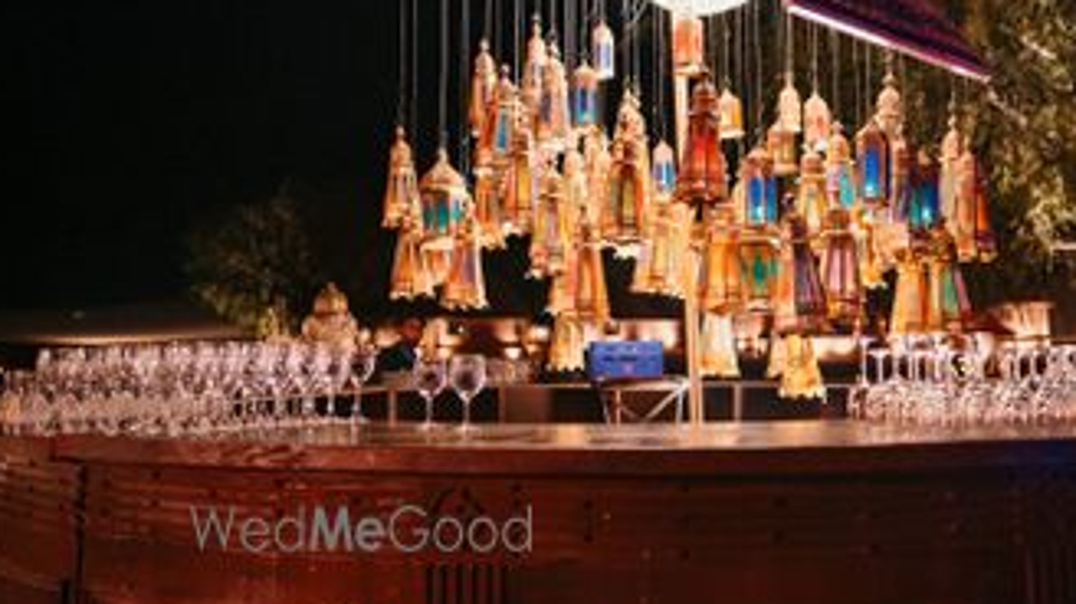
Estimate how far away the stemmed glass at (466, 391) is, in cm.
484.8
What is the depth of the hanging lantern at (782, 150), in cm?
770.7
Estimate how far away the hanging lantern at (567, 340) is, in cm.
759.4
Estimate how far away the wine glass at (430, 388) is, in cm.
492.6
